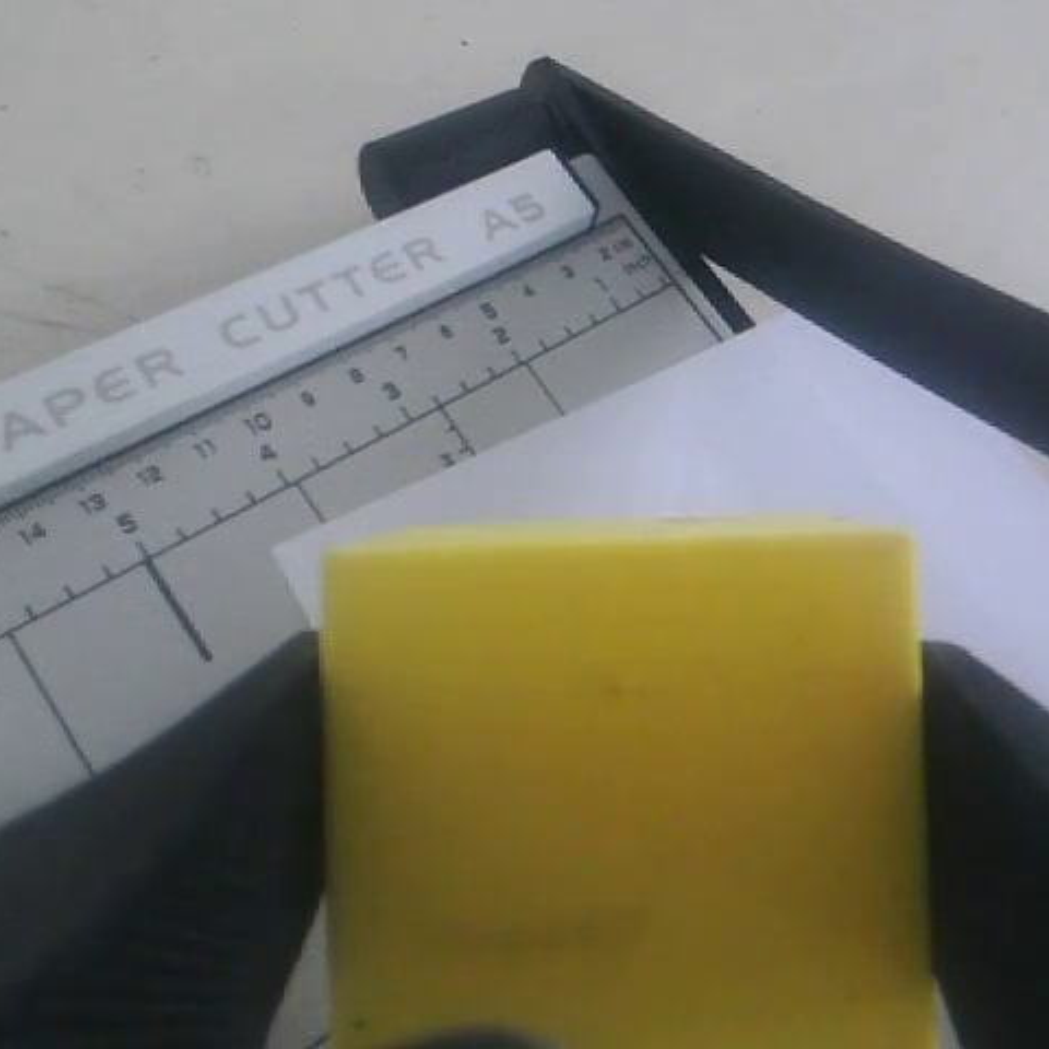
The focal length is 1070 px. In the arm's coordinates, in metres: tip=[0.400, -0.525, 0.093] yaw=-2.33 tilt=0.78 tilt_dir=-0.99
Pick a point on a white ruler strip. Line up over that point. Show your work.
White ruler strip: at (62, 416)
Where the gripper would land: (662, 763)
Error right in the picture: about -0.090 m
Error up in the picture: about 0.064 m
Picture right, in the arm's axes = (cos(yaw), sin(yaw)) = (cos(-2.33), sin(-2.33)) = (-0.688, -0.725)
Picture up, in the arm's axes = (-sin(yaw), cos(yaw)) = (0.725, -0.688)
Move = error right * picture right + error up * picture up = -0.090 * (-0.688, -0.725) + 0.064 * (0.725, -0.688) = (0.108, 0.021) m
Goal = tip + move = (0.400, -0.525) + (0.108, 0.021) = (0.508, -0.504) m
Distance to move = sqrt(0.108^2 + 0.021^2) = 0.110 m
Lined up before moving (within 0.02 m)? 0.110 >= 0.02, so no
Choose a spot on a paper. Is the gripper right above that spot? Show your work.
Paper: at (779, 420)
Where the gripper would land: (662, 763)
Error right in the picture: about 0.043 m
Error up in the picture: about 0.081 m
Picture right, in the arm's axes = (cos(yaw), sin(yaw)) = (cos(-2.33), sin(-2.33)) = (-0.688, -0.725)
Picture up, in the arm's axes = (-sin(yaw), cos(yaw)) = (0.725, -0.688)
Move = error right * picture right + error up * picture up = 0.043 * (-0.688, -0.725) + 0.081 * (0.725, -0.688) = (0.029, -0.087) m
Goal = tip + move = (0.400, -0.525) + (0.029, -0.087) = (0.429, -0.612) m
Distance to move = sqrt(0.029^2 + (-0.087)^2) = 0.092 m
Lined up (within 0.02 m)? 0.092 >= 0.02, so no
